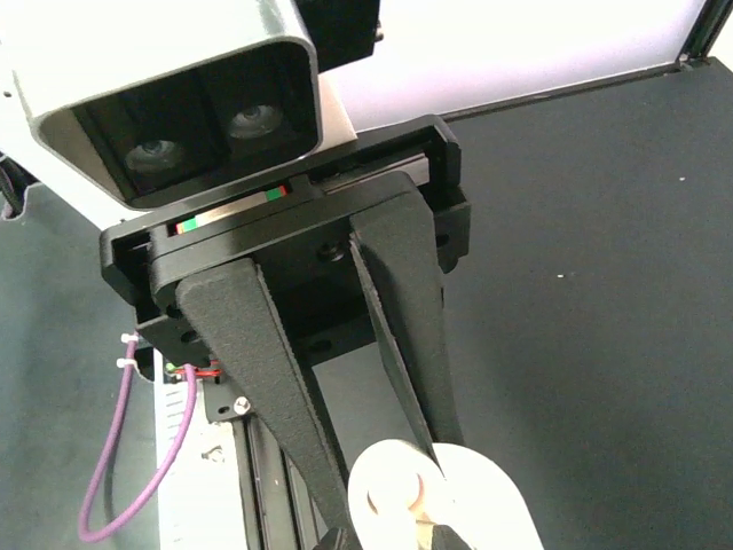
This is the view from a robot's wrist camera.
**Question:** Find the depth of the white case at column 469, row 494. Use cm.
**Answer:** 11.8 cm

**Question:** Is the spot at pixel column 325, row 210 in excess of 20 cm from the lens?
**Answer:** Nope

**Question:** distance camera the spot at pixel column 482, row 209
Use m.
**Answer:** 0.598 m

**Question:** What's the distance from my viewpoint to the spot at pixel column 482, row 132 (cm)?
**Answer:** 67.3 cm

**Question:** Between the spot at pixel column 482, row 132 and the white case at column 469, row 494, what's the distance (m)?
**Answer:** 0.622 m

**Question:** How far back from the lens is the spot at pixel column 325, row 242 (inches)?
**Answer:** 5.0 in

